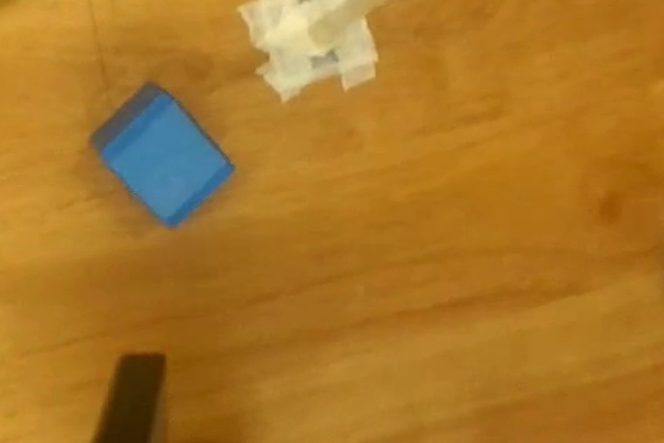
1. To slide the small blue block at column 150, row 143 away from the centre of the photo, which side of it should I push, right or left?
right
2. Which vertical edge of the picture, left or right, is furthest from the small blue block at column 150, row 143?
right
